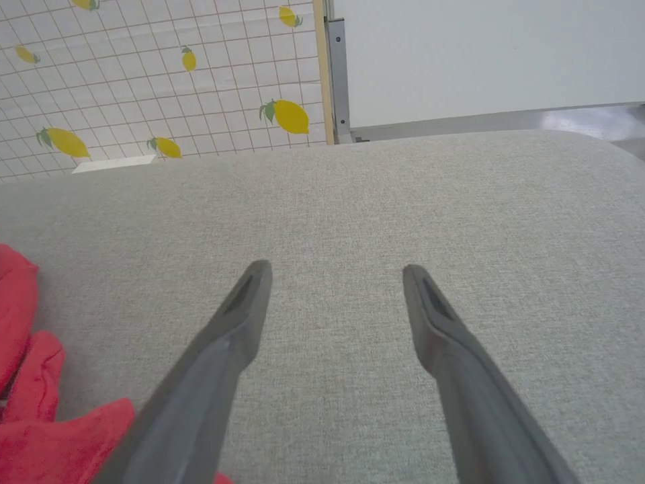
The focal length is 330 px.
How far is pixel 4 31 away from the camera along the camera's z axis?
26.46 inches

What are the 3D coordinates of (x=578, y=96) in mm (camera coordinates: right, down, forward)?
(794, -452, 994)

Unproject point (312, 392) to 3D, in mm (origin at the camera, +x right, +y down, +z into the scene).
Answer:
(-5, 73, 160)

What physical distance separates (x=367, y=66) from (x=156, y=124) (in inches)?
23.10

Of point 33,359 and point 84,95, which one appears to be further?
point 84,95

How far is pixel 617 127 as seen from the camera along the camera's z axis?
1.044 metres

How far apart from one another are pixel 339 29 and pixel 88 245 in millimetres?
838

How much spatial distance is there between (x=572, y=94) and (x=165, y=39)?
1146mm

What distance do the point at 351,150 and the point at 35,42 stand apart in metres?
0.809

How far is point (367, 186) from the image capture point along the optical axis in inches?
11.41

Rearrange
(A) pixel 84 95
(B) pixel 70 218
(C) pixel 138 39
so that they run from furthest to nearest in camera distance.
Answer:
(A) pixel 84 95
(C) pixel 138 39
(B) pixel 70 218

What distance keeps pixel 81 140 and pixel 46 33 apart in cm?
25.2

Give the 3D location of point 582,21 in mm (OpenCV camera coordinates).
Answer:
(707, -598, 856)

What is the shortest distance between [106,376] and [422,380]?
0.165 m

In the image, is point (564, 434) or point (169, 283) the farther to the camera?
point (169, 283)

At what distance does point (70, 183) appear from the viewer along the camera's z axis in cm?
34.8

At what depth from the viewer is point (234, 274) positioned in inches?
8.69

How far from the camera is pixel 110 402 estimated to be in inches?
6.52

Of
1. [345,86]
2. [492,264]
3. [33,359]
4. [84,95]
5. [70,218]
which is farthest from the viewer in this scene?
[345,86]

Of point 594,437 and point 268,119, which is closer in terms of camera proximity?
point 594,437

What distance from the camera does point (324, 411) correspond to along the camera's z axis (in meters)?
0.153

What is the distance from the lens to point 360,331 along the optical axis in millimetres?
181

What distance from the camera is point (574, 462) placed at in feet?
0.434
